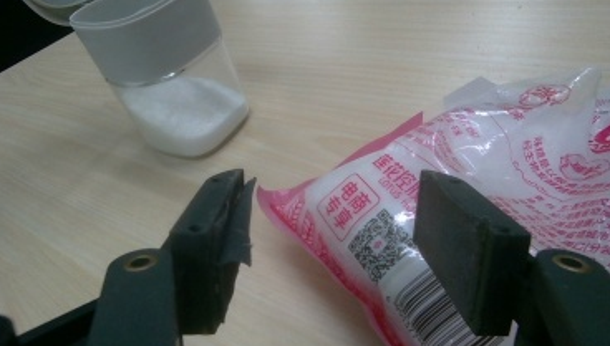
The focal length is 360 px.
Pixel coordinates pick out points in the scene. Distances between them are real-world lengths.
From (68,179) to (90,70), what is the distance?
218 mm

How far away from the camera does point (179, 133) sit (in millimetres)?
248

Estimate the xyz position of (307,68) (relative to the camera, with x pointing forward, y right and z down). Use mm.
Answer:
(322, 2, -93)

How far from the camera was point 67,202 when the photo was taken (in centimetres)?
26.0

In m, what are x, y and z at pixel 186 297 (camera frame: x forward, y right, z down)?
(0.068, -0.023, 0.024)

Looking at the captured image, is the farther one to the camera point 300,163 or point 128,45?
point 300,163

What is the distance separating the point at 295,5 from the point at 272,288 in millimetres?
367

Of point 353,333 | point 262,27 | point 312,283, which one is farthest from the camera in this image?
point 262,27

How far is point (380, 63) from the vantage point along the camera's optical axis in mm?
301

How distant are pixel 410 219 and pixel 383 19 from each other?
29.0 centimetres

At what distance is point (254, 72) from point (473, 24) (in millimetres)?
199

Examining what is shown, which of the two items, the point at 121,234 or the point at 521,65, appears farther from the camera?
the point at 521,65

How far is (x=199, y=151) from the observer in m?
0.257

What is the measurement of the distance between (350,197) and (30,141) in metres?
0.344

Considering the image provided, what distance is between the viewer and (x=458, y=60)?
0.921 ft

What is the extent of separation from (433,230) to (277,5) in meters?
0.429

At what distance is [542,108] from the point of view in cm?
15.9

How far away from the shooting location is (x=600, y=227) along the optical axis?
108 millimetres

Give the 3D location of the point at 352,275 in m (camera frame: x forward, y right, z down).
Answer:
(0.138, 0.018, 0.039)

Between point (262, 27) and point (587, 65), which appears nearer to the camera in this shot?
point (587, 65)

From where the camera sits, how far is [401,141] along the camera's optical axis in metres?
0.158

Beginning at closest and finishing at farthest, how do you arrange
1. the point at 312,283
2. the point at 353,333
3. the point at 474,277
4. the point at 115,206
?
the point at 474,277
the point at 353,333
the point at 312,283
the point at 115,206

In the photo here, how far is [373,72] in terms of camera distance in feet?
0.964
